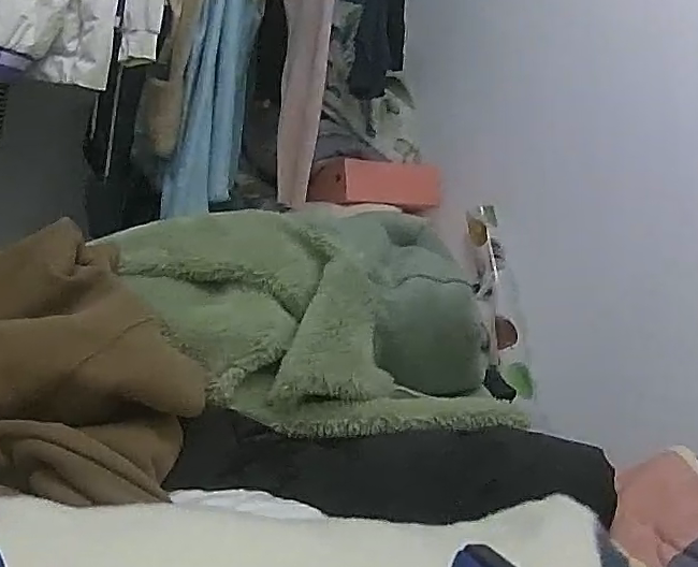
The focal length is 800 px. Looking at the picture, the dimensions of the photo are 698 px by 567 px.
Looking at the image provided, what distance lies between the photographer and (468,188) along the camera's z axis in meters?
2.544

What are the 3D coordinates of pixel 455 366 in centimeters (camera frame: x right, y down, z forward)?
(13.5, 10.2, 100.2)

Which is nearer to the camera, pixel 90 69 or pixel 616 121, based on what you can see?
pixel 90 69

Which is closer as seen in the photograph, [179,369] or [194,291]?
[179,369]

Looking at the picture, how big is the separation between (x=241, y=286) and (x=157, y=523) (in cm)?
46.7

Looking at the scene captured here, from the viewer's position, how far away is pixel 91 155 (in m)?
1.911

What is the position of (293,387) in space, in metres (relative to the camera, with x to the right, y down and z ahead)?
(-0.058, 0.109, 0.839)

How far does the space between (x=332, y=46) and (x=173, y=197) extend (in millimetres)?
604

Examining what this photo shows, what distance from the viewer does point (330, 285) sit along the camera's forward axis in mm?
950

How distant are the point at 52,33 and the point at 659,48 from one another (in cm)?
155.9

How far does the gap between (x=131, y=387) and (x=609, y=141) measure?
1.798 meters

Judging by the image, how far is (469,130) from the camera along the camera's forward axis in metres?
2.543

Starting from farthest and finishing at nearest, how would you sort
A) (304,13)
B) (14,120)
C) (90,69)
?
(14,120)
(304,13)
(90,69)

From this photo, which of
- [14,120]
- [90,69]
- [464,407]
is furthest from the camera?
[14,120]

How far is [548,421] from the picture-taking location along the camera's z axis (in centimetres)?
228.5

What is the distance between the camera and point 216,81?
75.28 inches

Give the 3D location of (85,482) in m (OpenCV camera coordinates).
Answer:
(-0.217, 0.164, 0.623)

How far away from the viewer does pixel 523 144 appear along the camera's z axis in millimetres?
2385

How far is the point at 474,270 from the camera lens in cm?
244.5

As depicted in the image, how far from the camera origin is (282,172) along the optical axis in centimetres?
198.2

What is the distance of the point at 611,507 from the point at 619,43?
1.705 metres

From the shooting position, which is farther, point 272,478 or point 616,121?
point 616,121

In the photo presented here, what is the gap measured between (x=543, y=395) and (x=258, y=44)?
1.276 m
